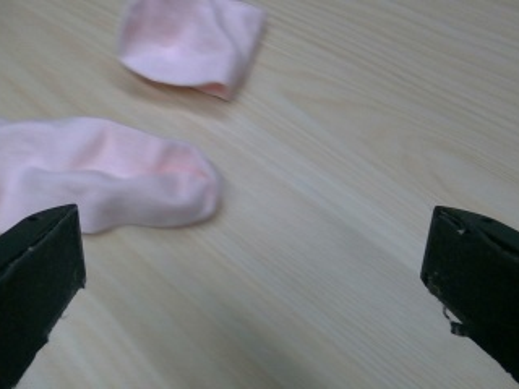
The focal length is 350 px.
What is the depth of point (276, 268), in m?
0.174
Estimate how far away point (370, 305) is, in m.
0.164
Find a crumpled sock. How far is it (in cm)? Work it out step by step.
Location: (192, 39)
Edge pixels: (123, 23), (255, 56)
Span in the image = √((255 − 123)² + (56 − 23)²) = 136 px
Real span ≈ 8.7 cm
Depth = focal length × real span / span in the image = 350 × 8.7 / 136 = 22.4 cm
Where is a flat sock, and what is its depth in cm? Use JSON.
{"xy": [57, 185], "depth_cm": 18.9}
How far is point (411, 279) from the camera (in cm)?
16.9
